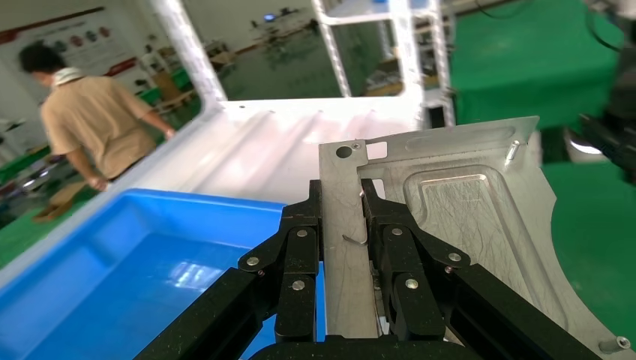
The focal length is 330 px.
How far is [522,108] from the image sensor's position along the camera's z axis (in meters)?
1.234

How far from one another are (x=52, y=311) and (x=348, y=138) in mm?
466

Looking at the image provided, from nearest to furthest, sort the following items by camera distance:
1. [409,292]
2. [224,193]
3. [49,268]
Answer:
[409,292], [49,268], [224,193]

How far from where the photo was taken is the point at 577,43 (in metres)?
1.239

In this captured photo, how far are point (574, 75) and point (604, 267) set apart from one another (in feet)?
2.966

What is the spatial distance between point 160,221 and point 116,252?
0.223 feet

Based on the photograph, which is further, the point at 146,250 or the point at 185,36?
the point at 185,36

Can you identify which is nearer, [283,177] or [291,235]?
[291,235]

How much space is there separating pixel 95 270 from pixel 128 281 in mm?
49

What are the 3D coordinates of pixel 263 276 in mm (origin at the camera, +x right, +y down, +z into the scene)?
(-18, 29, 104)

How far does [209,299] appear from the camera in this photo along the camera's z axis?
3.53 inches

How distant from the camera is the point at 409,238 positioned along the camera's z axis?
0.113 meters

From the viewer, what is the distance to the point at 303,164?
536mm

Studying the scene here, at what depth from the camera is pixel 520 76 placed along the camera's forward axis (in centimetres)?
118.1

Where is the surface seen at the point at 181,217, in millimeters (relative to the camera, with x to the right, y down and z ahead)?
(-174, 42, 415)

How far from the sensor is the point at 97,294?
1.306ft

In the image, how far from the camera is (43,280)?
14.42 inches
